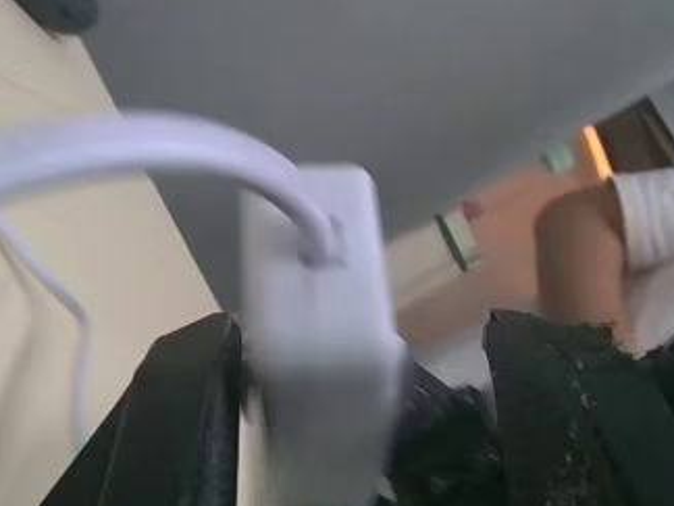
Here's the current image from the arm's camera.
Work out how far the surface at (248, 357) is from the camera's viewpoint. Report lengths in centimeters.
Around 8.5 cm.
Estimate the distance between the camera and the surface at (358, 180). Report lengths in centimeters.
Around 9.1 cm.
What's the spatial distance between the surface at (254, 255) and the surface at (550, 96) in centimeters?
Around 84.6 cm.
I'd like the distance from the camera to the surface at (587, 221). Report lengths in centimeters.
Around 84.3 cm.
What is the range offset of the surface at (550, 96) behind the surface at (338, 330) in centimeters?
Around 80.0 cm.
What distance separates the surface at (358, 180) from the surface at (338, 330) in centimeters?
Around 1.8 cm.
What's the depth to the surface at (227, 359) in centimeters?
Around 9.2 cm.
